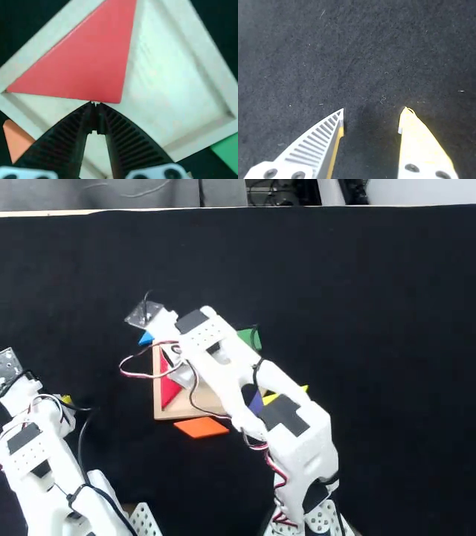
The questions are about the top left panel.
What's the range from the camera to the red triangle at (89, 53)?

Close to 11.0 cm.

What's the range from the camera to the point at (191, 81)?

Close to 12.5 cm.

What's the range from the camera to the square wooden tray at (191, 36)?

Close to 10.8 cm.

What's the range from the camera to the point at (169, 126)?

Close to 13.9 cm.

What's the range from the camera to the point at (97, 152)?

Close to 14.9 cm.

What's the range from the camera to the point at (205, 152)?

Close to 15.9 cm.

